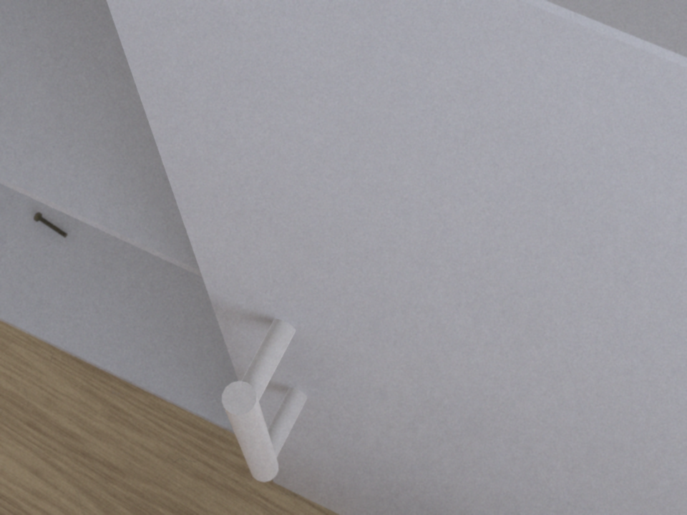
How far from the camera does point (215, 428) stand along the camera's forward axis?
2.489 feet

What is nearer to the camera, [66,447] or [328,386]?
[328,386]

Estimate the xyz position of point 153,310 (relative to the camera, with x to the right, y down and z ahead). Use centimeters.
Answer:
(-10.9, 3.1, 77.7)

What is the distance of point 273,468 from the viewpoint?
1.659ft

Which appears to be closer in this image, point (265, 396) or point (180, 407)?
point (265, 396)

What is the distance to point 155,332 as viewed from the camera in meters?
0.772

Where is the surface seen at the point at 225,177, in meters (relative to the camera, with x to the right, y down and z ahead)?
(-0.030, -0.020, 0.340)

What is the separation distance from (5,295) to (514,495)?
1.266 feet

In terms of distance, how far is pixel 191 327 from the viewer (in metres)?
0.773

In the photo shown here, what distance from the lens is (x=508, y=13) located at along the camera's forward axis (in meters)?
0.212

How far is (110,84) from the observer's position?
51.6 cm

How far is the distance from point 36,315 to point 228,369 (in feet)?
0.380

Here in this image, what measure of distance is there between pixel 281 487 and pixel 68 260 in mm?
183

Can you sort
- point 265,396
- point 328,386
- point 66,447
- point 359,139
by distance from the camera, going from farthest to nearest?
point 66,447 > point 265,396 > point 328,386 > point 359,139

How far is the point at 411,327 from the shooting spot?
0.379m

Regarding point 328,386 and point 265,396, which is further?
point 265,396

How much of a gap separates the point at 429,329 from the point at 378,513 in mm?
322

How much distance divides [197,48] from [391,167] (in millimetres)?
48

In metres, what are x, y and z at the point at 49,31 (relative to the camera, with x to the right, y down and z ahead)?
(-0.114, -0.088, 0.525)

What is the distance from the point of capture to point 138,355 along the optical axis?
0.768 metres

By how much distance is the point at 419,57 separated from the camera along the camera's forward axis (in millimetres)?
238

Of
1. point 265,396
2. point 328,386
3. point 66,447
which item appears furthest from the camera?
point 66,447

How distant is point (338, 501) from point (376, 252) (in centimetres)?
38.4
